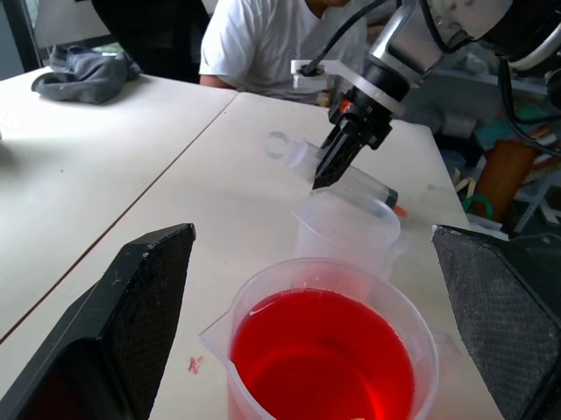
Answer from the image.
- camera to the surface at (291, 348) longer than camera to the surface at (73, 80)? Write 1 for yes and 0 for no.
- 0
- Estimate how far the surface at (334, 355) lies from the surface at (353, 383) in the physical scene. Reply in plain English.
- My estimate is 1.8 centimeters.
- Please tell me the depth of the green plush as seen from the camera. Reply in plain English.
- I can't find the green plush in this picture.
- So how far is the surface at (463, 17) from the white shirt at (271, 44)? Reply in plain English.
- Looks like 68.9 centimeters.
